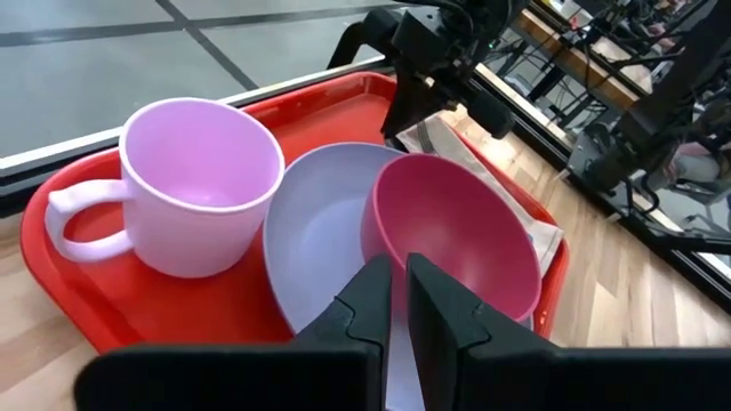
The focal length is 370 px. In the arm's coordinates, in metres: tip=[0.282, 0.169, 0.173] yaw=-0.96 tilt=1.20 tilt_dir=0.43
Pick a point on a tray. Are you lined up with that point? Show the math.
Tray: pixel (130, 306)
Where the gripper would land, going straight down: below the picture
Gap right in the picture: about -0.098 m
Gap up in the picture: about 0.057 m
Picture right, in the arm's axes = (cos(yaw), sin(yaw)) = (cos(-0.96), sin(-0.96)) = (0.574, -0.819)
Picture up, in the arm's axes = (-sin(yaw), cos(yaw)) = (0.819, 0.574)
Move = gap right * picture right + gap up * picture up = -0.098 * (0.574, -0.819) + 0.057 * (0.819, 0.574) = (-0.010, 0.113) m
Target = tip + move = (0.282, 0.169) + (-0.010, 0.113) = (0.272, 0.282) m
Length of the move = sqrt((-0.010)^2 + 0.113^2) = 0.113 m
Lined up (within 0.02 m)? 0.113 >= 0.02, so no
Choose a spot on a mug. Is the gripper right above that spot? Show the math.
Mug: pixel (201, 158)
Where the gripper would land, going straight down: below the picture
Gap right in the picture: about -0.090 m
Gap up in the picture: about 0.144 m
Picture right, in the arm's axes = (cos(yaw), sin(yaw)) = (cos(-0.96), sin(-0.96)) = (0.574, -0.819)
Picture up, in the arm's axes = (-sin(yaw), cos(yaw)) = (0.819, 0.574)
Move = gap right * picture right + gap up * picture up = -0.090 * (0.574, -0.819) + 0.144 * (0.819, 0.574) = (0.066, 0.156) m
Target = tip + move = (0.282, 0.169) + (0.066, 0.156) = (0.348, 0.325) m
Length of the move = sqrt(0.066^2 + 0.156^2) = 0.169 m
Lined up (within 0.02 m)? 0.169 >= 0.02, so no
